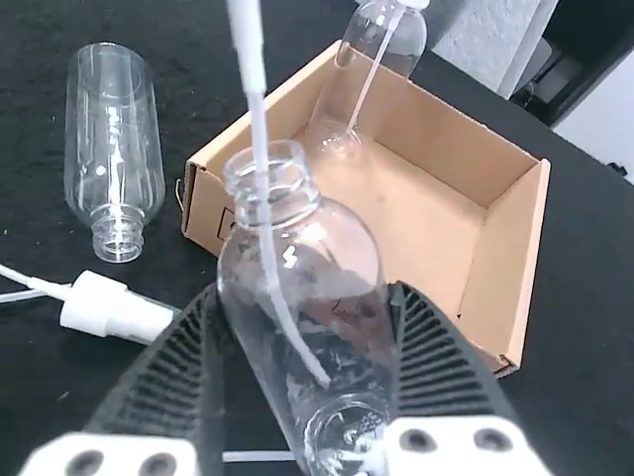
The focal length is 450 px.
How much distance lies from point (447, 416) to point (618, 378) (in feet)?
0.780

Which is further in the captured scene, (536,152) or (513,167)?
(536,152)

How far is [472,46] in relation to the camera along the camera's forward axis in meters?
0.468

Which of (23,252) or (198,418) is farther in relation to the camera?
(23,252)

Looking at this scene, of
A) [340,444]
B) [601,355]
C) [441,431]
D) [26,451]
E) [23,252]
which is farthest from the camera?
[601,355]

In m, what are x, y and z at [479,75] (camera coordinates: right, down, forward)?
(0.177, -0.164, 0.474)

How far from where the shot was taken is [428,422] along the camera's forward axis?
8.0 centimetres

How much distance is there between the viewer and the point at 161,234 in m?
0.218

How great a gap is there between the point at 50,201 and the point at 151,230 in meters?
0.046

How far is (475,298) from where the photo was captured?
23.6 centimetres

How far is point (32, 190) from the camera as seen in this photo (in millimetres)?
210

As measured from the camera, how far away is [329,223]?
10.4 cm

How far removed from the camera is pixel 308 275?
103 mm

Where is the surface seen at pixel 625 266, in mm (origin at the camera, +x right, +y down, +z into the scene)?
(223, 24, 320)

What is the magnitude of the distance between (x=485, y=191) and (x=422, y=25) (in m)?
0.120

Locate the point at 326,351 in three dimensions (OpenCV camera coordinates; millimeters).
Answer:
(4, 29, 111)

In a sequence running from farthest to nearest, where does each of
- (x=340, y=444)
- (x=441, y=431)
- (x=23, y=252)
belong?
(x=23, y=252), (x=340, y=444), (x=441, y=431)

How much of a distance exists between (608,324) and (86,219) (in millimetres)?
300

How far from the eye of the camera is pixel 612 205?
0.361 m

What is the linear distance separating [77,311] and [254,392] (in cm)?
7.7

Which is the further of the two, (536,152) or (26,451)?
(536,152)

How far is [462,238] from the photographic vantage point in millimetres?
278

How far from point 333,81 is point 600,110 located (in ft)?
4.239
